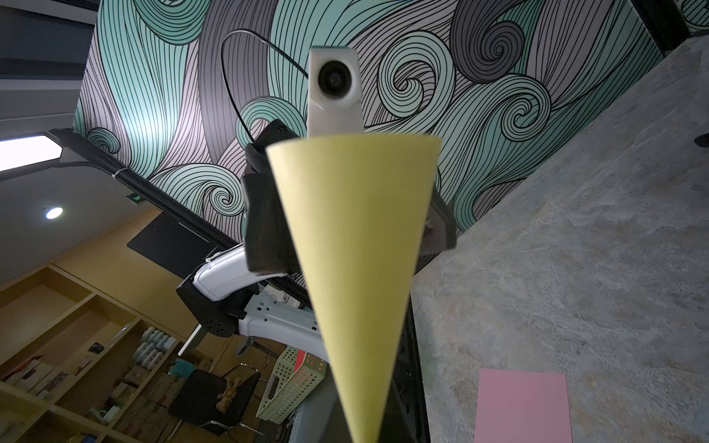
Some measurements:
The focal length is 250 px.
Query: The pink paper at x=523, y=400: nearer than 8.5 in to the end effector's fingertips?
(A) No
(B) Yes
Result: (A)
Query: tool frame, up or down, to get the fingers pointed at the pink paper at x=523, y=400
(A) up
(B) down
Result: (B)
